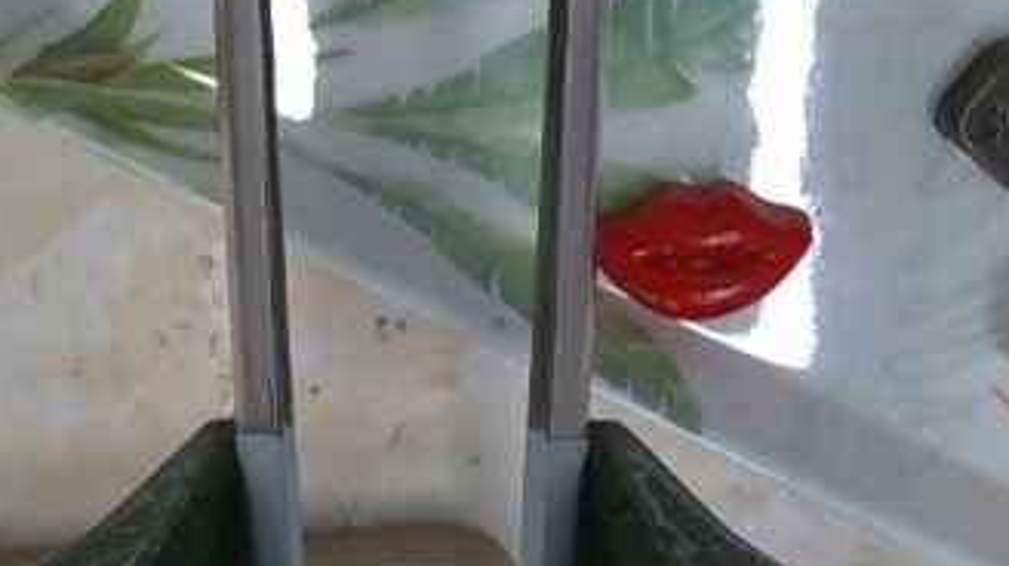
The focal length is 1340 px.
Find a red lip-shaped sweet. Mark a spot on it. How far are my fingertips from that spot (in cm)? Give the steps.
Where the fingertips would meet: at (420, 448), depth ≈ 14.9 cm
Red lip-shaped sweet: at (705, 247), depth ≈ 19.2 cm
Ahead = object depth - fingertip depth = 19.2 - 14.9 = 4.3 cm
Right of the fingertips ≈ 4.0 cm
Down from the fingertips ≈ -2.3 cm
Distance = √(ahead² + right² + down²) = √(4.3² + 4.0² + (-2.3)²) = 6.3 cm
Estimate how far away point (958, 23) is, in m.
0.19
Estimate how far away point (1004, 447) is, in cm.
21.1
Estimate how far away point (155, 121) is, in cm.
18.8
